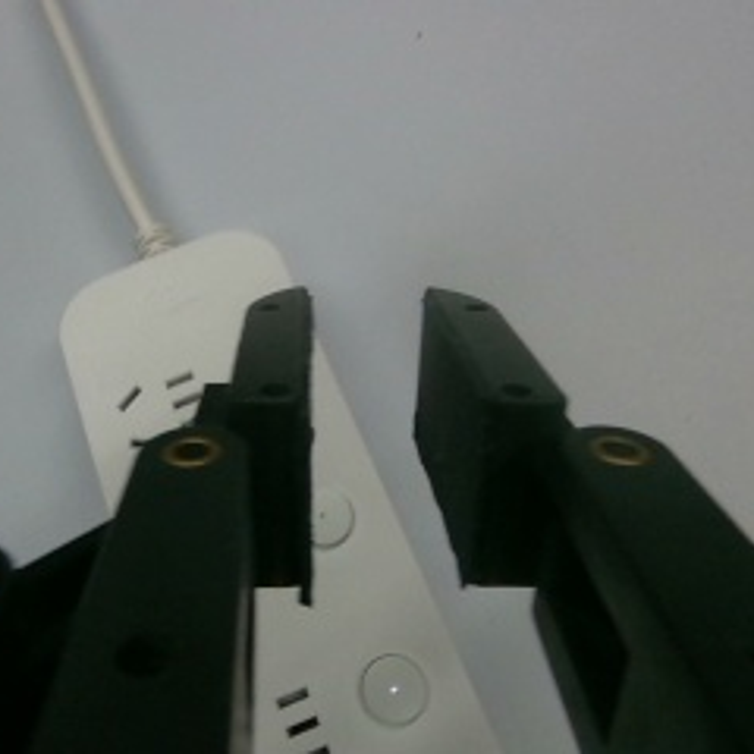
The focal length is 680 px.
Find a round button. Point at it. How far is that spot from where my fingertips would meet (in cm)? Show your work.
Where the fingertips would meet: at (347, 347), depth ≈ 10.8 cm
Round button: at (394, 686), depth ≈ 15.8 cm
Ahead = object depth - fingertip depth = 15.8 - 10.8 = 5.0 cm
Right of the fingertips ≈ 1.3 cm
Down from the fingertips ≈ 7.6 cm
Total distance = sqrt(ahead^2 + right^2 + down^2) = sqrt(5.0^2 + 1.3^2 + 7.6^2) = 9.2 cm
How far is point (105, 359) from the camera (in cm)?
19.3
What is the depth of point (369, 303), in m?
0.23
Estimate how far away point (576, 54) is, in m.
0.25
